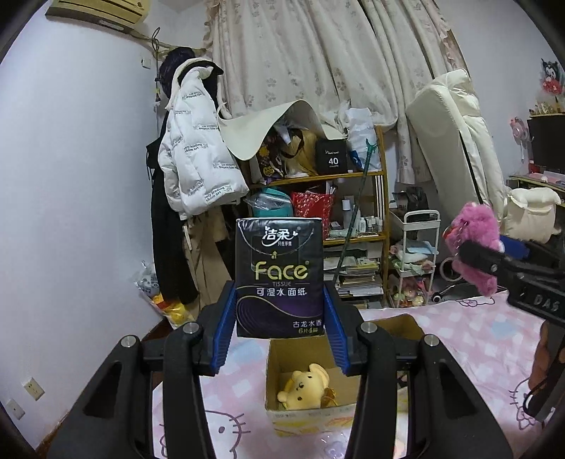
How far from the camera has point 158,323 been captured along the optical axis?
104.2 centimetres

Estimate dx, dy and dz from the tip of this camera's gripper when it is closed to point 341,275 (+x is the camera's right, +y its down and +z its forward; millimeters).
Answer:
(345, 217, 1029)

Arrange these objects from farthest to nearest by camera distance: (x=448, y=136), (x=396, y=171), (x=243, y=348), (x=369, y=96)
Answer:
(x=396, y=171), (x=369, y=96), (x=448, y=136), (x=243, y=348)

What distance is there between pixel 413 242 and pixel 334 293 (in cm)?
112.5

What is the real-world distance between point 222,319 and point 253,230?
46 mm

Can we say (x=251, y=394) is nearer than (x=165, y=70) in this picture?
Yes

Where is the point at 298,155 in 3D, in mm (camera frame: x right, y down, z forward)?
(93, -363, 1015)

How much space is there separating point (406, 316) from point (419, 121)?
98.7 cm

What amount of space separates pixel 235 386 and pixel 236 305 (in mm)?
363

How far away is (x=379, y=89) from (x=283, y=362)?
4.338 ft

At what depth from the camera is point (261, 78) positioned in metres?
1.100

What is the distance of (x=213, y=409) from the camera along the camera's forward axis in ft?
0.931

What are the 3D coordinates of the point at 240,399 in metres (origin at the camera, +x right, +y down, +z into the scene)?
(-0.071, 0.310, 0.304)

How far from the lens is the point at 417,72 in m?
0.850

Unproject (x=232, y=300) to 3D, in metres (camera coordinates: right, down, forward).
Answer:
(-0.022, 0.034, 0.099)

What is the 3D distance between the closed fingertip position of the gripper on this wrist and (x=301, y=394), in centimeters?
25.2

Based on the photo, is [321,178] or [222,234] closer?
[321,178]

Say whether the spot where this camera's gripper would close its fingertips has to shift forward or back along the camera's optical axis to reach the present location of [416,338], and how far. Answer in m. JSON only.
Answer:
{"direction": "forward", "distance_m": 0.144}

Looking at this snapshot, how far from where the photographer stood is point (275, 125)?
36.89 inches

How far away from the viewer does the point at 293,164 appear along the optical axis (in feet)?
3.423

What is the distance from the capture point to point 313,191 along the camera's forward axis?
3.411 feet

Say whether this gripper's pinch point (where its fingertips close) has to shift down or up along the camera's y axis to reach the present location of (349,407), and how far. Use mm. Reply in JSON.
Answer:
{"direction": "down", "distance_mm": 178}

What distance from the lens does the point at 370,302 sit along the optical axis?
1126 mm

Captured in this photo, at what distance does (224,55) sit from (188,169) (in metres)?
0.958

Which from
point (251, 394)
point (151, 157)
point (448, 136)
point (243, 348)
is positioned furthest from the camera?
point (151, 157)

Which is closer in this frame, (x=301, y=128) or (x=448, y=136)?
(x=448, y=136)

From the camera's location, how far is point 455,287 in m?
1.028
